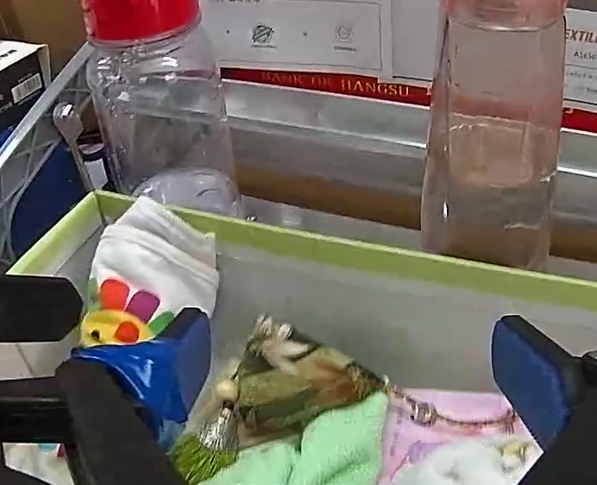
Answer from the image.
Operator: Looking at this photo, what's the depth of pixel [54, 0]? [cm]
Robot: 44.5
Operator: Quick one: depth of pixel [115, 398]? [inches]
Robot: 3.3
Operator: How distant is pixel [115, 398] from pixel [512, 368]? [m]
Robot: 0.074
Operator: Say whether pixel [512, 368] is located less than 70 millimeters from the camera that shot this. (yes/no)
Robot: No
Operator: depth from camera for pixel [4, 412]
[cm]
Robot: 8.4
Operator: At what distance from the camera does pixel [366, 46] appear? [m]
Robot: 0.355
